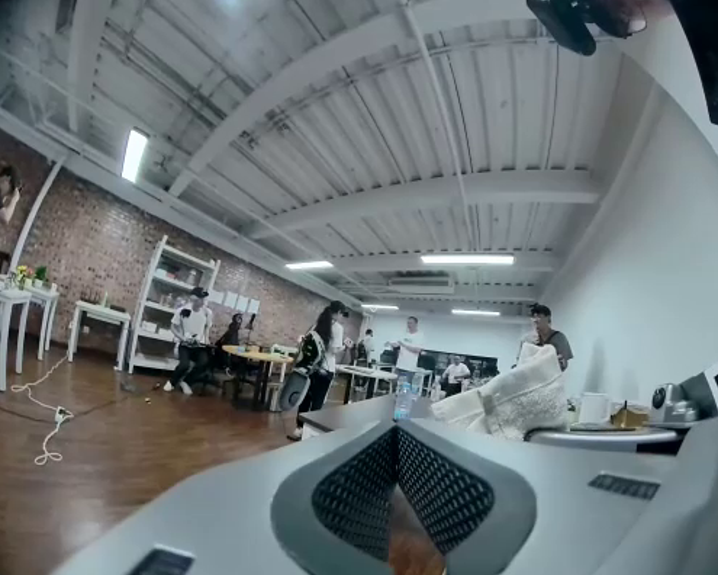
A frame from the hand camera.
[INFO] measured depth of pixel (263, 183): 2.94 metres.
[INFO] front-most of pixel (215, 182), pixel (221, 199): Pixel (215, 182).
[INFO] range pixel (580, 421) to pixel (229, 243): 5.39 metres.
